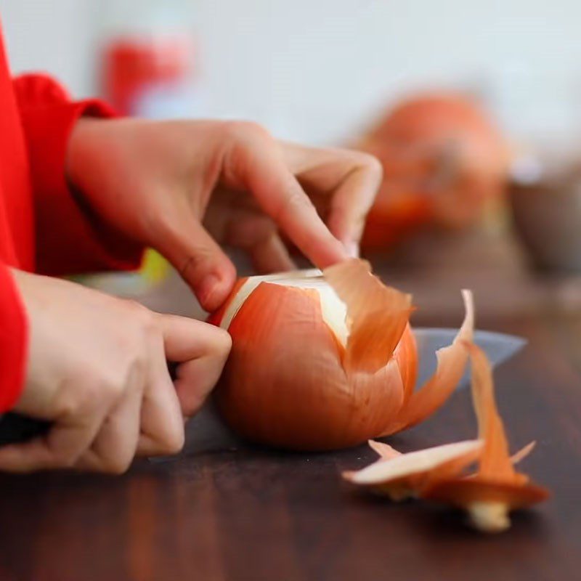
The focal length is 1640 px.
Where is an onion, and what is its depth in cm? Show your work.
Position in the image: (327, 360)
Endpoints: (229, 358), (465, 362)
Apparent span = √((465 - 229)² + (362 - 358)²) = 236 px
True span ≈ 9.5 cm
Depth = focal length · true span / apparent span = 1640 · 9.5 / 236 = 66.0 cm
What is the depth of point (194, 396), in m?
0.66
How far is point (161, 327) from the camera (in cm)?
63.2
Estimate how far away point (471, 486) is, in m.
0.60
